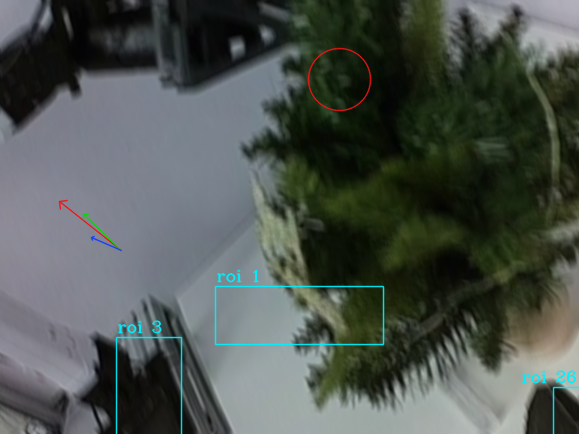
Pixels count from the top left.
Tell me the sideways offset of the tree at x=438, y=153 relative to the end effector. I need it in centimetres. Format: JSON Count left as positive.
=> {"left_cm": -3}
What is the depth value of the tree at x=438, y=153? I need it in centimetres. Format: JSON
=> {"value_cm": 18}
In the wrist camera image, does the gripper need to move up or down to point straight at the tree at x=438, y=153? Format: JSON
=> {"value": "up"}
